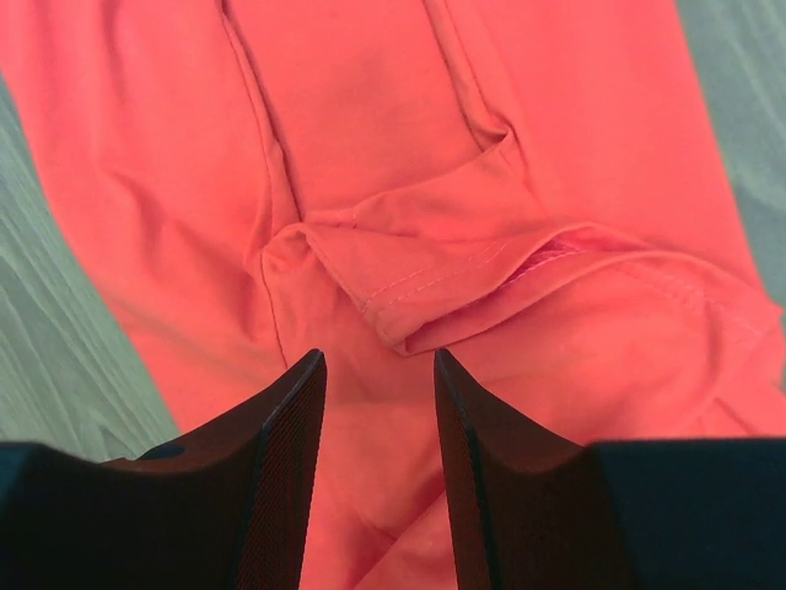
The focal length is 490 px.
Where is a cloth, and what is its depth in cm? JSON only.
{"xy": [381, 183], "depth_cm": 18.6}
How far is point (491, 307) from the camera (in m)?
0.17
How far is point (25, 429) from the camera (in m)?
0.22
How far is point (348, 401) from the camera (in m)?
0.19
